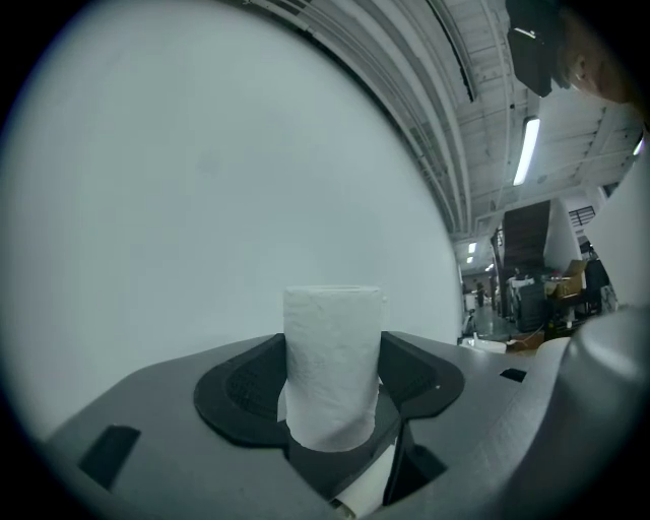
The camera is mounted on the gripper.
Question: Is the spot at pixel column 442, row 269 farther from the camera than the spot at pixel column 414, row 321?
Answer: yes

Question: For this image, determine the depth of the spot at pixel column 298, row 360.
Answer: 7.4 centimeters

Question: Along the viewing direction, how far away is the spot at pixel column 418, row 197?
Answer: 84.6 centimeters

